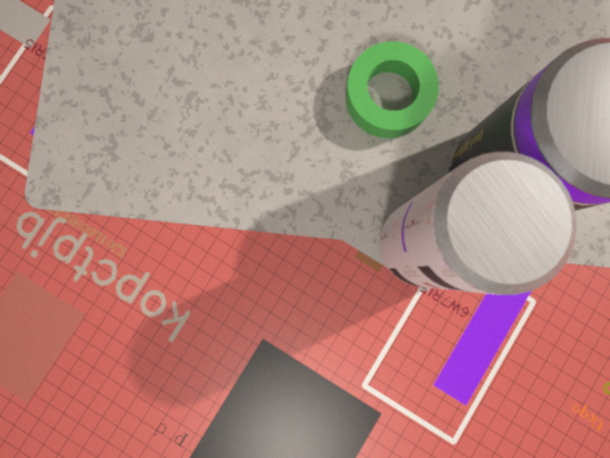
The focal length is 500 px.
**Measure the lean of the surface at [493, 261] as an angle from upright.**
90 deg

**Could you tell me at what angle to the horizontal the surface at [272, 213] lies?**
0 deg

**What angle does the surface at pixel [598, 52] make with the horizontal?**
0 deg

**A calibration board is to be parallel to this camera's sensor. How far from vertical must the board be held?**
85 deg

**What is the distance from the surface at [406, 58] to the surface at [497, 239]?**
165mm

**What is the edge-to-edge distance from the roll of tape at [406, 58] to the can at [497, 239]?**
43mm

